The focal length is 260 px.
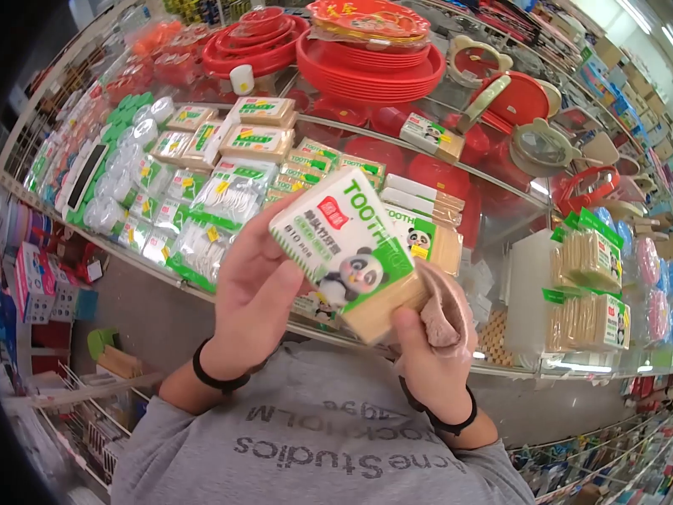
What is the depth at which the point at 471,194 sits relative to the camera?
72.2cm

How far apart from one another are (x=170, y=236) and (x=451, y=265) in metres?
0.453

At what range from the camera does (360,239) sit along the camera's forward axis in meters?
0.163

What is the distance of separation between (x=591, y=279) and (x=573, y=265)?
3.7 centimetres

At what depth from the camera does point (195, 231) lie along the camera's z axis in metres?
0.384

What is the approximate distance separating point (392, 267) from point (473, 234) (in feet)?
2.246

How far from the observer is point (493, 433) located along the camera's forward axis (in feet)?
0.900

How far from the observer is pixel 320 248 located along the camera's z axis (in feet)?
0.533

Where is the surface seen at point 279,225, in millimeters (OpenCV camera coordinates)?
(-35, -16, 154)

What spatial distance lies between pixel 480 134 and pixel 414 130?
20.16 inches

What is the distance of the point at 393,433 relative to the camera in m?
0.243

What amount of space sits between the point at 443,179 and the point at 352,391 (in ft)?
2.130

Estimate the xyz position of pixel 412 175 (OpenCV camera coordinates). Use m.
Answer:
(0.223, -0.231, 0.725)

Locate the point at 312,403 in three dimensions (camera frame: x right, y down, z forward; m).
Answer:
(-0.035, 0.186, 0.283)

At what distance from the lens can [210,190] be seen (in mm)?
397

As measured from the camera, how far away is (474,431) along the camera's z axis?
0.267 meters

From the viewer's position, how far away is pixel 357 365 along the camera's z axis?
1.238ft

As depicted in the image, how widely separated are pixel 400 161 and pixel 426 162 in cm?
8.2
